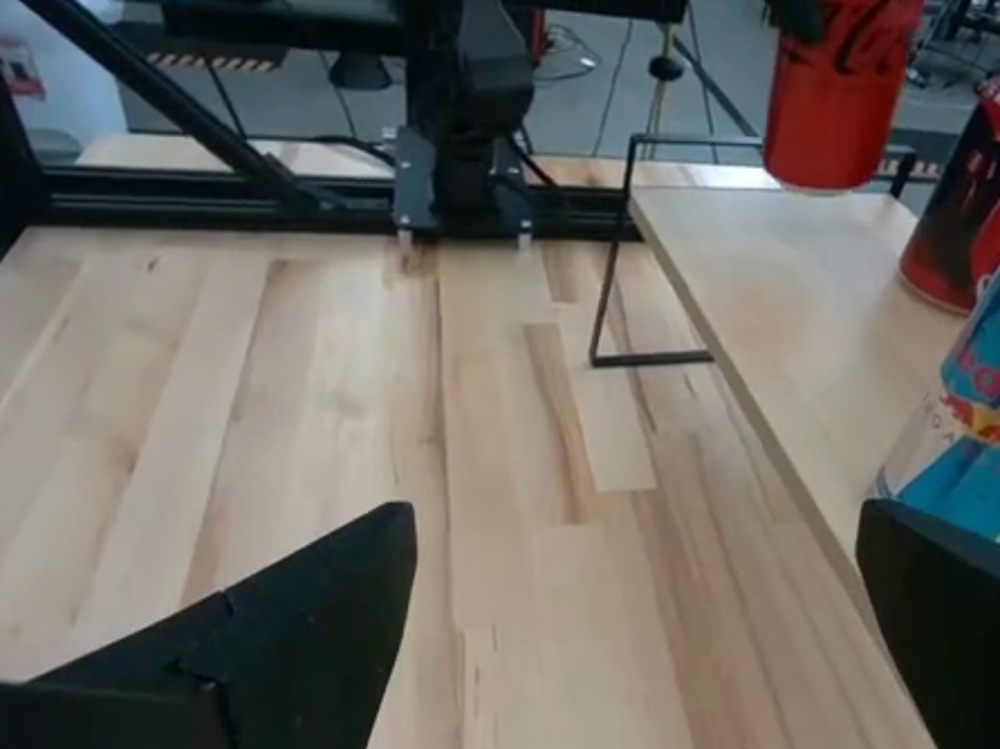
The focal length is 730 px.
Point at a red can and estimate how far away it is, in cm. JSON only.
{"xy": [839, 75], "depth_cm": 35.8}
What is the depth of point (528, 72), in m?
0.572
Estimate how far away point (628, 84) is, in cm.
337.4
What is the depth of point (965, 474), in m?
0.235
